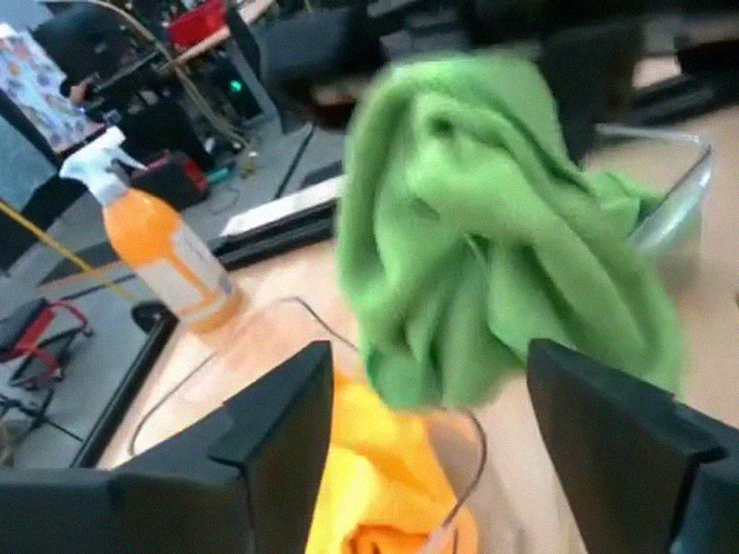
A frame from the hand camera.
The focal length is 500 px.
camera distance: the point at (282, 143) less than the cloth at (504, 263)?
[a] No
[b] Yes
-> a
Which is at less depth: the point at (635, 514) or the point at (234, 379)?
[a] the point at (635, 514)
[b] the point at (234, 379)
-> a
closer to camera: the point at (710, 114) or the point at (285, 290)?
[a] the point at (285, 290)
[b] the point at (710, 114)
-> b
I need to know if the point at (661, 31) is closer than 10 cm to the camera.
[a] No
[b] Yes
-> a
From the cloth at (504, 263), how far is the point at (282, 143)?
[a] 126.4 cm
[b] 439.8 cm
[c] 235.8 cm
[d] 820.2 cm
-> b
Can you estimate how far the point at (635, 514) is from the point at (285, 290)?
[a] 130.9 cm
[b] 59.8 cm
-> b
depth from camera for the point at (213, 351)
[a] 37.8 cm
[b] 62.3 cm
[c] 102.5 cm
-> b
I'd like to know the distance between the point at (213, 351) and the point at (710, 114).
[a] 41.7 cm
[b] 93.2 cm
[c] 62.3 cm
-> c
